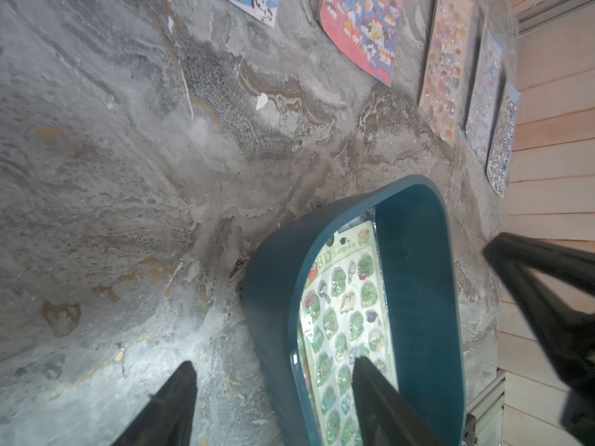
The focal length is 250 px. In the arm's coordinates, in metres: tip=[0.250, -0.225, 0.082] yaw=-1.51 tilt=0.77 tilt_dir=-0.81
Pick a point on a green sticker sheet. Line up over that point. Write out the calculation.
Green sticker sheet: at (344, 310)
Where the gripper would land: (208, 317)
Offset right in the image ≈ 0.092 m
Offset up in the image ≈ -0.007 m (as if seen from straight overhead; perspective puts the point's pixel above the landing spot)
Image right, in the arm's axes = (cos(yaw), sin(yaw)) = (cos(-1.51), sin(-1.51)) = (0.061, -0.998)
Image up, in the arm's axes = (-sin(yaw), cos(yaw)) = (0.998, 0.061)
Move = offset right × image right + offset up × image up = 0.092 × (0.061, -0.998) + (-0.007) × (0.998, 0.061) = (-0.001, -0.092) m
New position = tip + move = (0.250, -0.225) + (-0.001, -0.092) = (0.249, -0.317) m
Distance to move = √((-0.001)² + (-0.092)²) = 0.092 m
Lined up before the move (within 0.02 m)? 0.092 ≥ 0.02, so no
